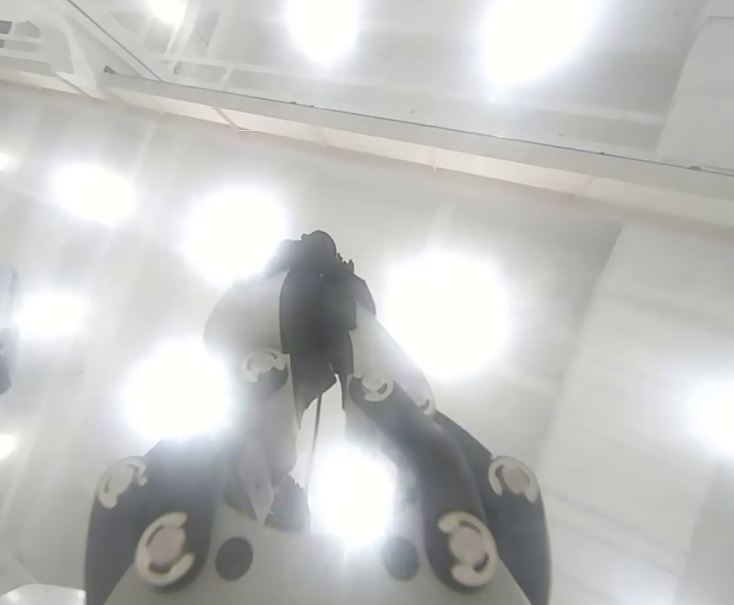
How far away does the surface at column 382, row 197 sit from the point where this was shot, in m? Roughly is fine. Answer in a sentence.
Answer:
The surface at column 382, row 197 is at a depth of 6.5 m.
How far away does the surface at column 478, row 54 sit from the point where this was shot, in m? Roughly is fine. Answer in a sentence.
Answer:
The surface at column 478, row 54 is at a depth of 6.3 m.
How far away does the surface at column 11, row 11 sit from the point where this was shot, in m? Roughly is fine. Answer in a sentence.
Answer:
The surface at column 11, row 11 is at a depth of 5.6 m.
How far away does the surface at column 216, row 188 sit from the point where this was shot, in m? Roughly is fine. Answer in a sentence.
Answer:
The surface at column 216, row 188 is at a depth of 7.1 m.
How far away does the surface at column 77, row 239 sit from the point where this was shot, in m? Roughly is fine. Answer in a sentence.
Answer:
The surface at column 77, row 239 is at a depth of 7.7 m.
How far away does the surface at column 113, row 390 sit from the point where this was shot, in m? Roughly is fine. Answer in a sentence.
Answer:
The surface at column 113, row 390 is at a depth of 7.2 m.
